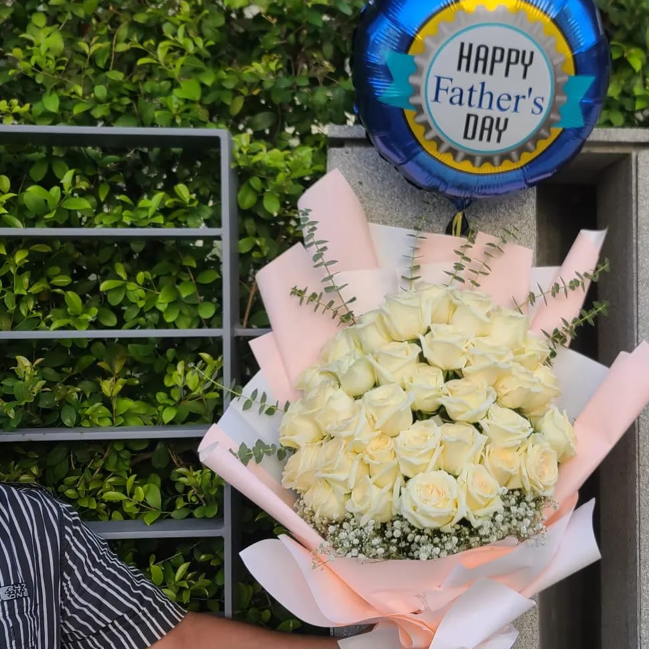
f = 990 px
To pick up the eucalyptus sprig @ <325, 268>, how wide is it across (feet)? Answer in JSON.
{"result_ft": 0.2}
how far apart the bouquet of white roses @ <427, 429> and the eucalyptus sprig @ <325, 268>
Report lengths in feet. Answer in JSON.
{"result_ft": 1.0}
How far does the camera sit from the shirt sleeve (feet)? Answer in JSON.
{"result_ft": 4.5}
